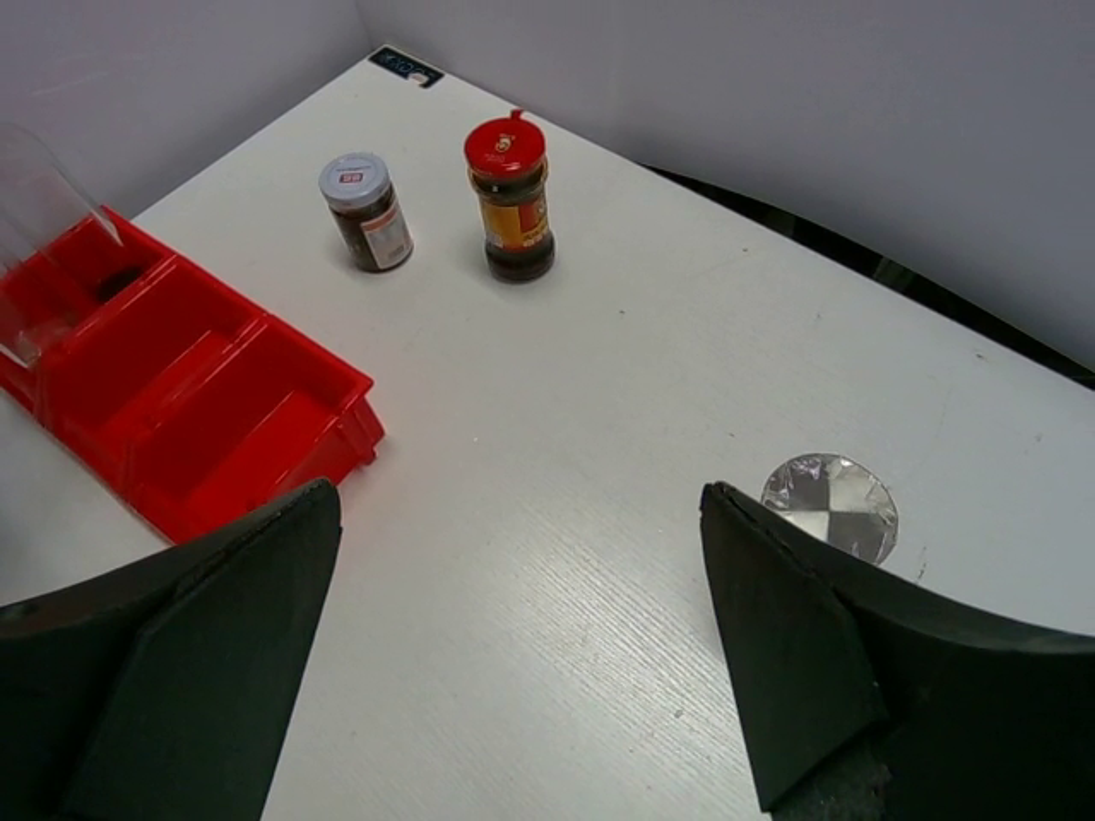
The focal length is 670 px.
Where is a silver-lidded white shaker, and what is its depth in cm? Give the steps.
Location: (830, 503)
Endpoints: (776, 470), (896, 530)
Apparent span = √((896 − 776)² + (530 − 470)²) = 134 px
Physical span ≈ 6.5 cm
Depth = focal length × physical span ÷ apparent span = 670 × 6.5 ÷ 134 = 32.5 cm
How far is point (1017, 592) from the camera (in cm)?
46.3
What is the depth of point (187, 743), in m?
0.087
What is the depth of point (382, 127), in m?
0.771
